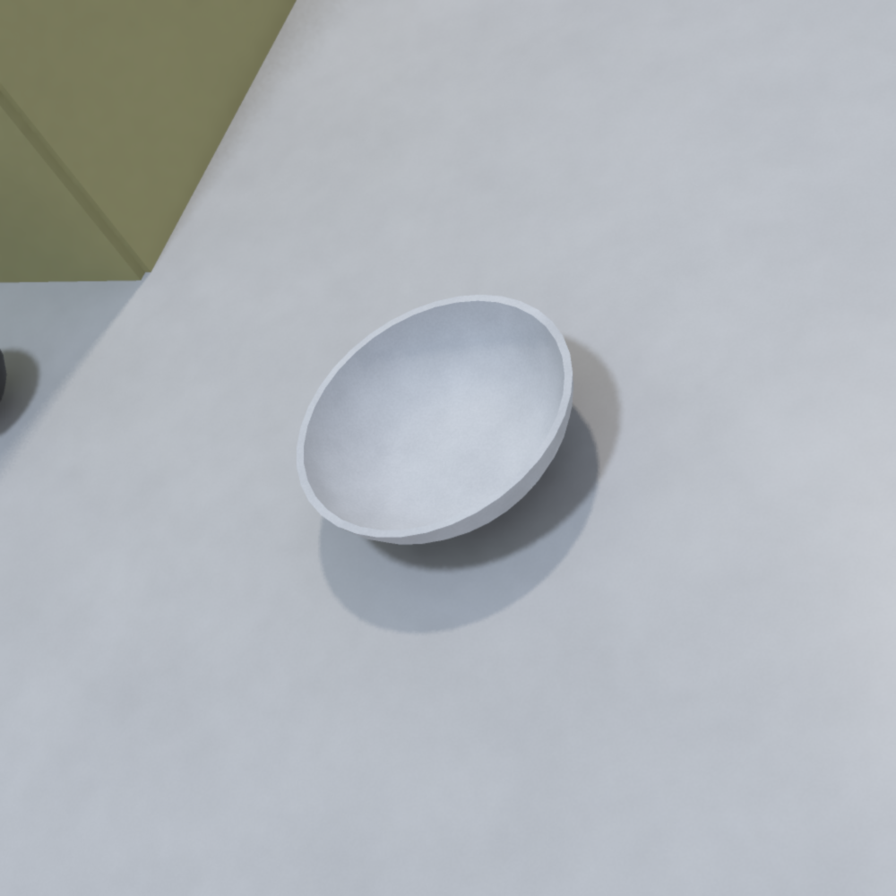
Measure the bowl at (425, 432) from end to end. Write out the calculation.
Actual span ≈ 10.8 cm
Edges: (324, 517), (554, 325)
Span in the image = √((554 - 324)² + (517 - 325)²) = 300 px
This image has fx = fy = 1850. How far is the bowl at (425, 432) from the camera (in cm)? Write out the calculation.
Depth = focal length × actual span / span in the image = 1850 × 10.8 / 300 = 66.6 cm
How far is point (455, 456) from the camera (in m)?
0.69
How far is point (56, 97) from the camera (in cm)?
79.0
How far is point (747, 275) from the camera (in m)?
0.69
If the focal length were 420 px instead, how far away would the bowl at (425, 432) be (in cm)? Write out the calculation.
Depth = focal length × actual span / span in the image = 420 × 10.8 / 300 = 15.1 cm
